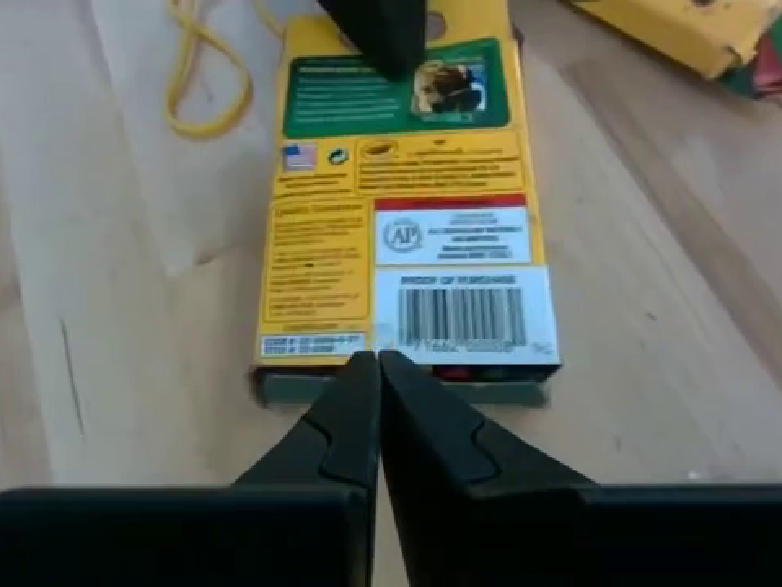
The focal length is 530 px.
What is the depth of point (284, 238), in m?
0.14
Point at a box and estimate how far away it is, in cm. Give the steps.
Position in the image: (406, 269)
Edge pixels: (272, 200), (536, 202)
Apparent span = √((536 - 272)² + (202 - 200)²) = 264 px
Real span ≈ 6.8 cm
Depth = focal length · real span / apparent span = 530 · 6.8 / 264 = 13.7 cm
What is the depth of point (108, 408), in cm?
14.7
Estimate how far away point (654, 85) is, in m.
0.15
